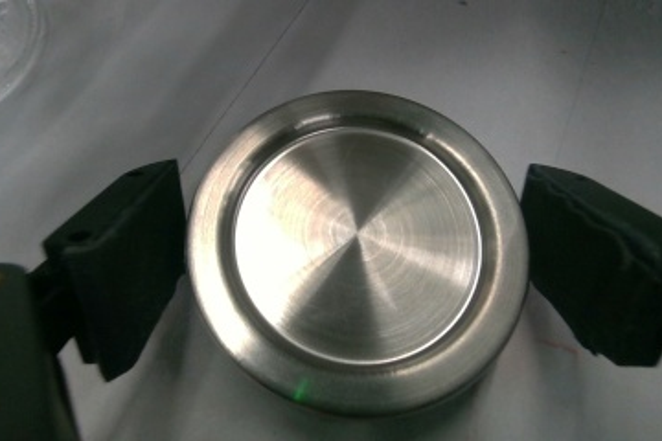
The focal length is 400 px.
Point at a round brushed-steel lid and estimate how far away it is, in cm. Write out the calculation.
Location: (359, 260)
Edge pixels: (188, 253), (526, 253)
Span in the image = 526 - 188 = 338 px
Real span ~ 6.6 cm
Distance from the camera = focal length * real span / span in the image = 400 * 6.6 / 338 = 7.8 cm
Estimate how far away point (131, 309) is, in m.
0.072
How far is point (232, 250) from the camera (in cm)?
8.2
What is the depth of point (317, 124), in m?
0.093
